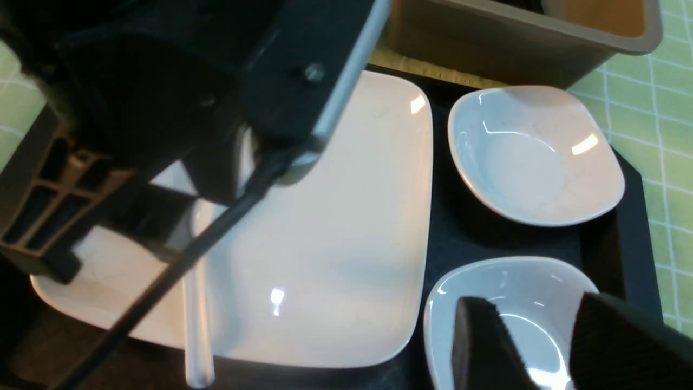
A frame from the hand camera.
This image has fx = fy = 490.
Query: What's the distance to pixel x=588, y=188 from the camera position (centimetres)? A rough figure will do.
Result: That's 38 centimetres.
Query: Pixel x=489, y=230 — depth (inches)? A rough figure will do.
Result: 14 inches.
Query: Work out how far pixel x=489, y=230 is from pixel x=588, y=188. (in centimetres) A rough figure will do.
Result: Looks like 8 centimetres.
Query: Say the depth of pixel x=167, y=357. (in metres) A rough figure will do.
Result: I'd estimate 0.29 metres.
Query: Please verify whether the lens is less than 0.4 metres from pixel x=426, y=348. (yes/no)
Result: yes
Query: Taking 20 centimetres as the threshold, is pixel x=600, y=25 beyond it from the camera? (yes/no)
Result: yes
